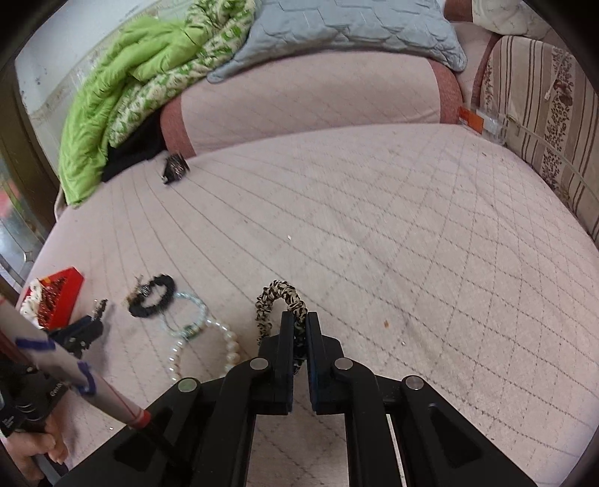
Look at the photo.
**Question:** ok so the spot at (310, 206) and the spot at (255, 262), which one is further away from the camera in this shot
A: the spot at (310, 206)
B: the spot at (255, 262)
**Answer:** A

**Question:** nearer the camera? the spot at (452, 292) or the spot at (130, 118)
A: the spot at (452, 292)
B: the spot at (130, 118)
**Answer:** A

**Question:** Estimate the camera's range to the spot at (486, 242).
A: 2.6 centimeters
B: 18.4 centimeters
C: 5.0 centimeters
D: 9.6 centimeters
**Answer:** B

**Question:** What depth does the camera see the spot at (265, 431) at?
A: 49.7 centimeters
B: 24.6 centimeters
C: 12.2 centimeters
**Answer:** C

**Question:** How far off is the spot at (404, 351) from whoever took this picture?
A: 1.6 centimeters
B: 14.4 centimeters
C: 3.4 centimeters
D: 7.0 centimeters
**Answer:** B

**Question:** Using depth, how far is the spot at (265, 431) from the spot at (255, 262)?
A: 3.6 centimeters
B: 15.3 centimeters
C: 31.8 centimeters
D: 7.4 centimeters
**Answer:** B

